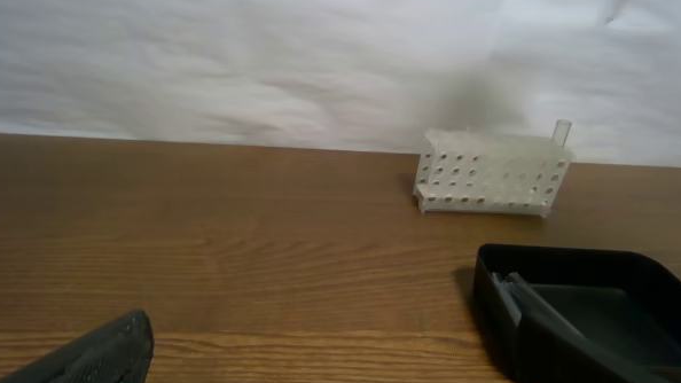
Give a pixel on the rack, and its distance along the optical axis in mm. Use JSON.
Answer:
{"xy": [494, 173], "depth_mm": 473}

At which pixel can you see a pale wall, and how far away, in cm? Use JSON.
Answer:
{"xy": [258, 60], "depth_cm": 56.1}

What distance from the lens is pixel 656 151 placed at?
695 mm

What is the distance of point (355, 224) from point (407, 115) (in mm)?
254

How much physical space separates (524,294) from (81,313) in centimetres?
39.6

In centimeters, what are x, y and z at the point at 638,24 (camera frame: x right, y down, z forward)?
(45.3, -25.4, 57.9)

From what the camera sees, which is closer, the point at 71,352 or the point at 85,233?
the point at 71,352

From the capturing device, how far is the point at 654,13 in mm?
573

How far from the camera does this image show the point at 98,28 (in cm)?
52.8

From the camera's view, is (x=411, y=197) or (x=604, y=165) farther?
(x=604, y=165)

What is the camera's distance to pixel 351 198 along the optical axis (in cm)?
50.2

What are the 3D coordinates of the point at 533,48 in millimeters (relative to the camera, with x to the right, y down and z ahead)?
(299, -221, 583)

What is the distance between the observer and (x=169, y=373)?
262 mm

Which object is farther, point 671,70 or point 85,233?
point 671,70

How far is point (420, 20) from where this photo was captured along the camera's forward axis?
0.55m

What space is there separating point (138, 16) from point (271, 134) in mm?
252

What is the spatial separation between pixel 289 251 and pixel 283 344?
117 mm

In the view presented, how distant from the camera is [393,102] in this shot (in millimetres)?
607

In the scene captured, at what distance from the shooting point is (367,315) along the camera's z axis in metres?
0.33
